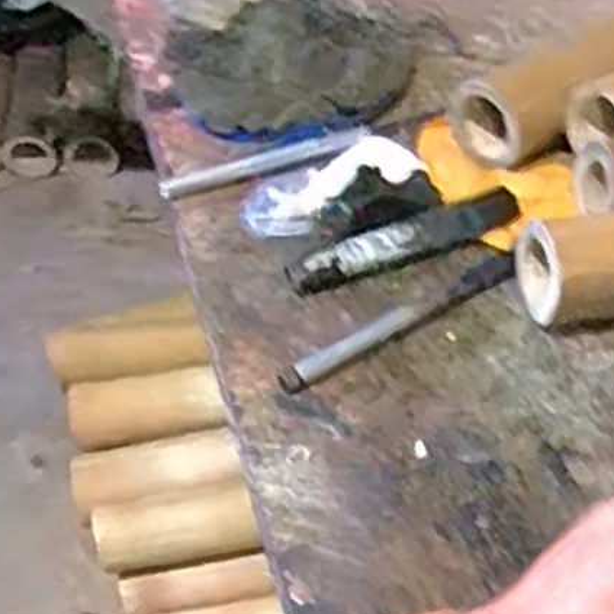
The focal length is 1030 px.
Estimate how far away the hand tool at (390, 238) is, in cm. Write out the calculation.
Edge pixels: (289, 281), (516, 205)
Actual size parallel to the image plane ≈ 14.8 cm
Size in pixels = √((516 − 289)² + (281 − 205)²) = 239 px
Distance from the camera = focal length × actual size ÷ size in pixels = 1030 × 14.8 ÷ 239 = 63.8 cm
